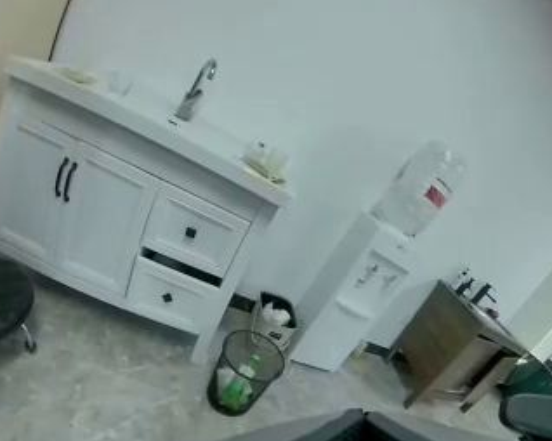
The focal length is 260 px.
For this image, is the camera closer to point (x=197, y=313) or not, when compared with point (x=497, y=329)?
Yes.

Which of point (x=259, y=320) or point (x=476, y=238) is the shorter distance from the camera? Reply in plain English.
Point (x=259, y=320) is nearer.

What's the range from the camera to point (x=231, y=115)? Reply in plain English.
It's about 1.18 metres away.

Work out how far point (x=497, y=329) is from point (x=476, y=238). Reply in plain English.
The distance is about 0.64 metres.

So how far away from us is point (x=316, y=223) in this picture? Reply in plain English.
The depth is 1.35 metres.

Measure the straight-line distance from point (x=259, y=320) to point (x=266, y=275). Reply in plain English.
They're about 0.27 metres apart.

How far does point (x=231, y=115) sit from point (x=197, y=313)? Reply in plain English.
About 0.81 metres, straight-line.

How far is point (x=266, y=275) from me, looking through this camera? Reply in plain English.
Looks like 1.42 metres.

